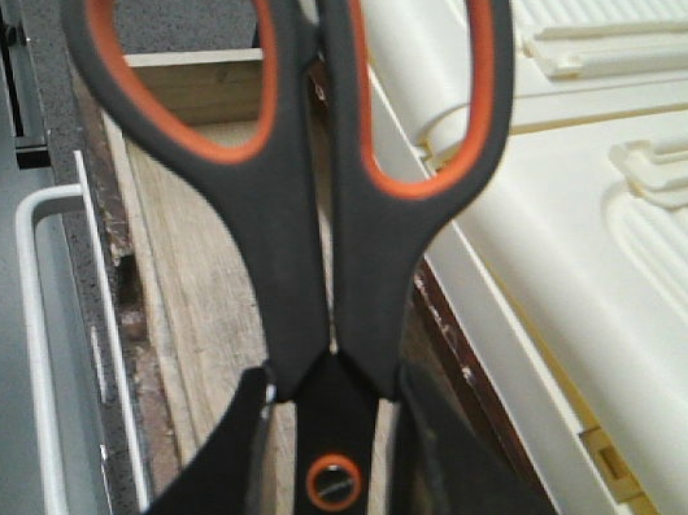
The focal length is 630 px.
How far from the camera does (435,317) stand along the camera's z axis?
0.257m

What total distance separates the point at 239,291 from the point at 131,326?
0.082 m

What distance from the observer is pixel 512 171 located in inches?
9.22

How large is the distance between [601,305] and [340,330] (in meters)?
0.119

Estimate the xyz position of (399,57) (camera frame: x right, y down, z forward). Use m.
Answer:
(0.024, -0.086, 0.272)

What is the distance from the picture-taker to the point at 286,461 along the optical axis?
0.132 m

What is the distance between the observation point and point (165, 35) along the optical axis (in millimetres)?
599

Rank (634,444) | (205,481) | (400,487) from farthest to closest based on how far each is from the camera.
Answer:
(634,444) → (400,487) → (205,481)

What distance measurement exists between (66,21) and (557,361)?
177 millimetres

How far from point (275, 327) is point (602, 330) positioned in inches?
4.97

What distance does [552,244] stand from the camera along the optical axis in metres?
0.216

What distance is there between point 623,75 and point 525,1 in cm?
5.4

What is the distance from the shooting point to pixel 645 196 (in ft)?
0.770

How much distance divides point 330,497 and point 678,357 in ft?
0.406

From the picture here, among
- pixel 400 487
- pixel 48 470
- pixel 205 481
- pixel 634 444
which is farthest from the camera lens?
pixel 48 470

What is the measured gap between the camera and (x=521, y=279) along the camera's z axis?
223 mm

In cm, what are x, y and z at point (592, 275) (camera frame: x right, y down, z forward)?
(7.9, 0.6, 20.7)

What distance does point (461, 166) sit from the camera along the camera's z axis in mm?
112

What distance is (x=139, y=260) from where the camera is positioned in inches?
11.04

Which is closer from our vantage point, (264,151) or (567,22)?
(264,151)

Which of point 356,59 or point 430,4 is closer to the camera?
point 356,59

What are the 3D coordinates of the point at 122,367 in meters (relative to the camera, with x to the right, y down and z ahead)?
(-0.086, 0.043, 0.246)

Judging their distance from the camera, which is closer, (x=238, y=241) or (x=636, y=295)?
(x=238, y=241)
